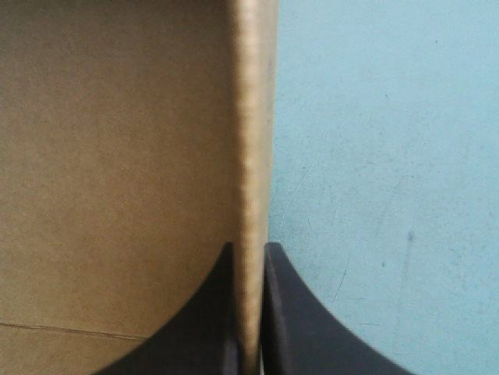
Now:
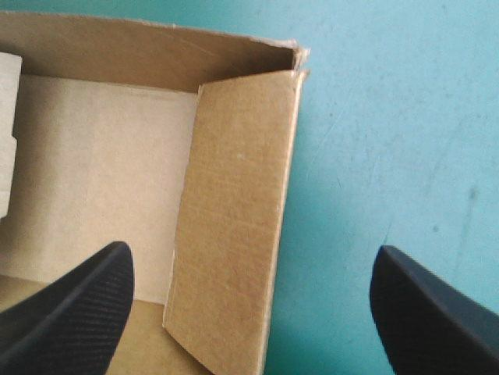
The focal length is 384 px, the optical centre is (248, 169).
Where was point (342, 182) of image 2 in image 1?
[311, 222]
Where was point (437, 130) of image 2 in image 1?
[383, 186]
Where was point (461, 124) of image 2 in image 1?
[400, 183]
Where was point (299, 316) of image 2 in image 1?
hidden
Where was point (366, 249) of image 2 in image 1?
[328, 279]
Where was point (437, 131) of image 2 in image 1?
[383, 187]
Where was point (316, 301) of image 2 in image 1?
hidden
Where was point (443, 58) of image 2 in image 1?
[386, 134]
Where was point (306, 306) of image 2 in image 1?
hidden
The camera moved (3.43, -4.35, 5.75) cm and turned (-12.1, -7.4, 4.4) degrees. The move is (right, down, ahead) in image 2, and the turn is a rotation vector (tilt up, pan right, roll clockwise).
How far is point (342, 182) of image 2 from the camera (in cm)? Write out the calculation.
In image 1: (311, 222)
Lens distortion: small
Corrected for the turn = (311, 222) rotated by (12.1, 7.4, -4.4) degrees = (364, 134)
Disparity in y = 134 - 182 = -48 px
Pixels from centre = 134 - 169 = -35 px
Depth = (focal length * move down - pixels from centre * move ahead) / disparity = (384 * (-4.35) - (-35) * 5.75) / (-48) = (-1670.4 - (-201.25)) / (-48) = -1469.15 / (-48) = 30.6 cm
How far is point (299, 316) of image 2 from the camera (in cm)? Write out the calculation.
In image 1: hidden, so can't triangulate
Depth ~ 29.8 cm
